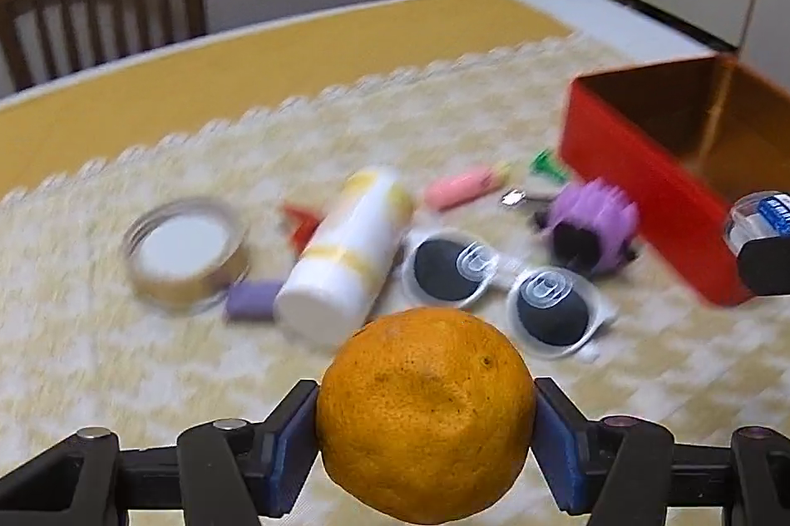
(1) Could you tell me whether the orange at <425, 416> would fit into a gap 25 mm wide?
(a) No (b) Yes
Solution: a
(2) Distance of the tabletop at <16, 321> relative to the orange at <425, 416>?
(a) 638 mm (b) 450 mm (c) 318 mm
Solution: c
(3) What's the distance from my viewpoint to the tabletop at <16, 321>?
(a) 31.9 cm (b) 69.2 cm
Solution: a
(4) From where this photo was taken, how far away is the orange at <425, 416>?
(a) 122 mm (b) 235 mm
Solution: a
